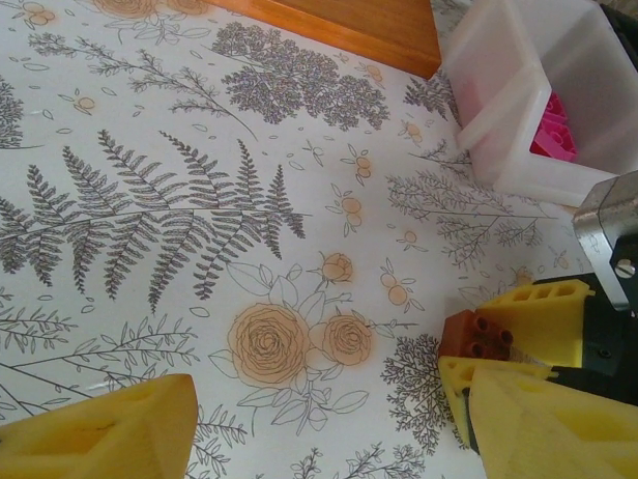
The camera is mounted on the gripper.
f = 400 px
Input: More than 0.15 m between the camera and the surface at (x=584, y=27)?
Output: Yes
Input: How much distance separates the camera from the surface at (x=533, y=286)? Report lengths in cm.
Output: The surface at (x=533, y=286) sits about 22.4 cm away.
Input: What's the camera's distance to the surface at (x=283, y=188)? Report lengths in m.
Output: It's about 0.237 m away.
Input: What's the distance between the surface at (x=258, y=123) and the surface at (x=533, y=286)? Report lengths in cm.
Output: Somewhere around 18.9 cm.
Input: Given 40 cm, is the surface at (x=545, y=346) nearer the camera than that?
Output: Yes
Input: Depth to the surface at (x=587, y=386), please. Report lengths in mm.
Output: Roughly 148 mm.
